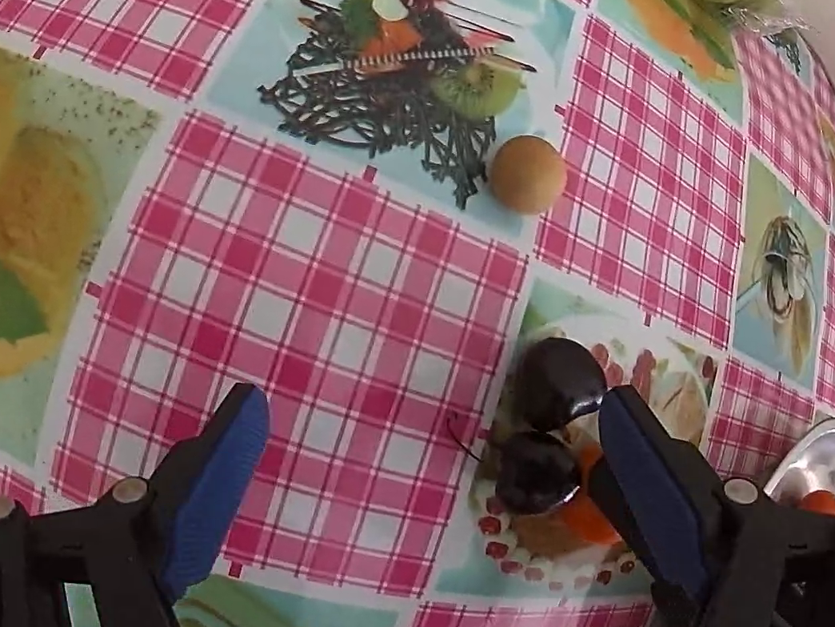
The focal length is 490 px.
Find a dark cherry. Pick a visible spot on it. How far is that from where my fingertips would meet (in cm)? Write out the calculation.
Where the fingertips would meet: at (429, 388), depth ≈ 13.1 cm
Dark cherry: at (559, 383), depth ≈ 14.3 cm
Ahead = object depth − fingertip depth = 14.3 − 13.1 = 1.2 cm
Right of the fingertips ≈ 4.0 cm
Down from the fingertips ≈ 0.3 cm
Distance = √(ahead² + right² + down²) = √(1.2² + 4.0² + 0.3²) = 4.2 cm
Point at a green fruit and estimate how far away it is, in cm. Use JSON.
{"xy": [479, 91], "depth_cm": 17.3}
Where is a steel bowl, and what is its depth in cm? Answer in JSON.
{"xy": [825, 460], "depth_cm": 22.2}
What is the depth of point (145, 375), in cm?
11.9
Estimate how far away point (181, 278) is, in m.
0.13
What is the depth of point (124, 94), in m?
0.13
